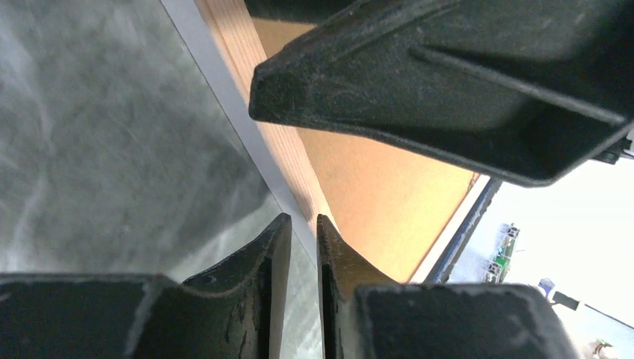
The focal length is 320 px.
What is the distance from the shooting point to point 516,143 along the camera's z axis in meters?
0.088

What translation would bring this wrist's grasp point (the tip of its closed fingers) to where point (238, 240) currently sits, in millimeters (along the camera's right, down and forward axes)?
(-31, 11, 4)

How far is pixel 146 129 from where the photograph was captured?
0.347 feet

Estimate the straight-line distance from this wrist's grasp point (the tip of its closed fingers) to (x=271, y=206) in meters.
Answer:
0.022

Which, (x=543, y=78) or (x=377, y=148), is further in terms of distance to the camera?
(x=377, y=148)

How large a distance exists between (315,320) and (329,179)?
0.119 metres

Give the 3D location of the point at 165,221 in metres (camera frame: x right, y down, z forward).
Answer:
(-0.058, 0.015, 0.123)

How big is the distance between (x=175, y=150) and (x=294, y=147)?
57 mm

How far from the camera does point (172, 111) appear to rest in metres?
0.110

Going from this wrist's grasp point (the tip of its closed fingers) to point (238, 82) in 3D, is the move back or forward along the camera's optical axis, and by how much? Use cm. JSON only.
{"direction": "back", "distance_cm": 2.5}

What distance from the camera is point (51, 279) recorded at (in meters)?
0.034

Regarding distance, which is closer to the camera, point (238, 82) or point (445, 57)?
point (445, 57)

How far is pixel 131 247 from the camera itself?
0.381ft

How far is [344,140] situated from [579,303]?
2.639 metres

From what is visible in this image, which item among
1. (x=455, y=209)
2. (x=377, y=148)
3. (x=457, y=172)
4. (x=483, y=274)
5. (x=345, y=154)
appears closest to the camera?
(x=345, y=154)

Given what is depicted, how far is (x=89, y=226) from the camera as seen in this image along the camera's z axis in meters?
0.103

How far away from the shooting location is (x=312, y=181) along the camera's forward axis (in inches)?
6.79

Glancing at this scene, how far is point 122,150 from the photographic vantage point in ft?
0.337

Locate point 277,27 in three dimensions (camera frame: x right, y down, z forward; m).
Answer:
(-0.016, -0.061, 0.128)

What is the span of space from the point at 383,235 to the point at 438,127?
182mm

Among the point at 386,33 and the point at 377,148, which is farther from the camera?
the point at 377,148

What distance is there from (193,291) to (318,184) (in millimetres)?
139

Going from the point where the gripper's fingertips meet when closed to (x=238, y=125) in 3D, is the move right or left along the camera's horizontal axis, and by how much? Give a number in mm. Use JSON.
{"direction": "left", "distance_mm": 25}

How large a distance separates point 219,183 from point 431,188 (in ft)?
0.704

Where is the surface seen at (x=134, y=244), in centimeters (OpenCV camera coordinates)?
(-6.6, 2.3, 11.7)

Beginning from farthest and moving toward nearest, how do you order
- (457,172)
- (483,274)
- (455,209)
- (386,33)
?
(483,274)
(455,209)
(457,172)
(386,33)

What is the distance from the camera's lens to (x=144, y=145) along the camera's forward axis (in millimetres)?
107
